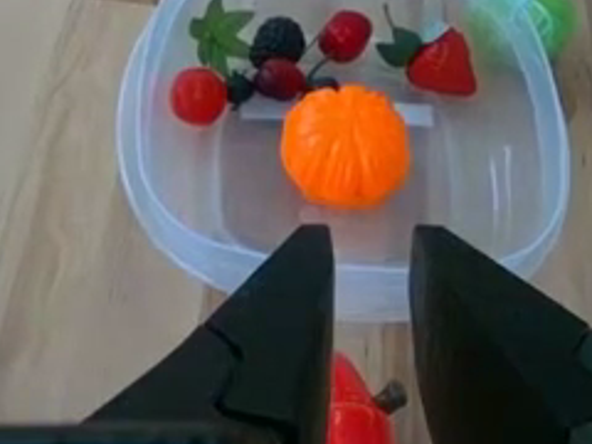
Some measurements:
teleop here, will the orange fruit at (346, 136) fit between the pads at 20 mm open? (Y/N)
N
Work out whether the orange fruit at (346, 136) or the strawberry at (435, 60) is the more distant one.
the strawberry
